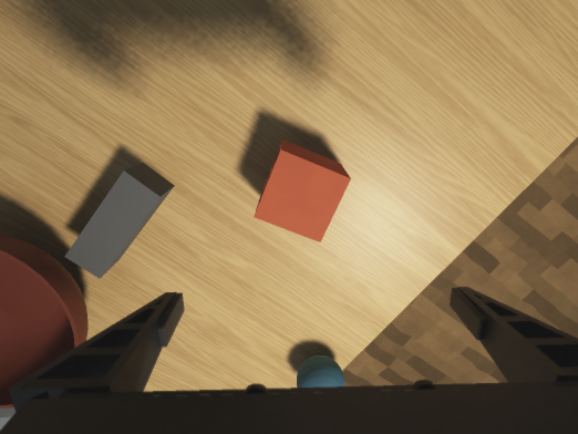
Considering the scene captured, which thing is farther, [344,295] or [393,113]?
[344,295]

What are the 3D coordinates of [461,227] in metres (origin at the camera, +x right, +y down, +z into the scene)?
(0.140, 0.009, 0.276)

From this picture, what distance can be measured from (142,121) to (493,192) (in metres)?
0.273

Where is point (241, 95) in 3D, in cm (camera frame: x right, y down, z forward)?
(-3.3, -8.6, 24.3)

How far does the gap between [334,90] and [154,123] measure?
0.133 meters

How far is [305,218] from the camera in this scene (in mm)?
224

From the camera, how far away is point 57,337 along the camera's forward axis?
1.001ft

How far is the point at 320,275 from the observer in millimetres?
293

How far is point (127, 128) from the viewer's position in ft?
0.829

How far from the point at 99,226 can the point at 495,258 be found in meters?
1.017

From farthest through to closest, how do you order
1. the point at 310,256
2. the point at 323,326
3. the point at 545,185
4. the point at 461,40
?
the point at 545,185 → the point at 323,326 → the point at 310,256 → the point at 461,40

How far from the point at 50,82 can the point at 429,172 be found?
11.12 inches

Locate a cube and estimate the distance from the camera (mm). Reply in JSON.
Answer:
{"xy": [302, 192], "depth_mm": 218}

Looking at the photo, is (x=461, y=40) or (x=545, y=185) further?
(x=545, y=185)

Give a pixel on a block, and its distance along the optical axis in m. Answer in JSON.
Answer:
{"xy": [119, 219], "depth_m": 0.245}

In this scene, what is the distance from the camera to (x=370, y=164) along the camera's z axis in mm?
259

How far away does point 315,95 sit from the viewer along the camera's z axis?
0.243 m

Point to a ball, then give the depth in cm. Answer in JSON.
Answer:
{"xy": [320, 373], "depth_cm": 28.9}

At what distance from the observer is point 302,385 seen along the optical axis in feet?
0.957

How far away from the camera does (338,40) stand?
0.755 feet

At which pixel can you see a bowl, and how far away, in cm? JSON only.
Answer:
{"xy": [2, 314], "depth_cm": 30.5}
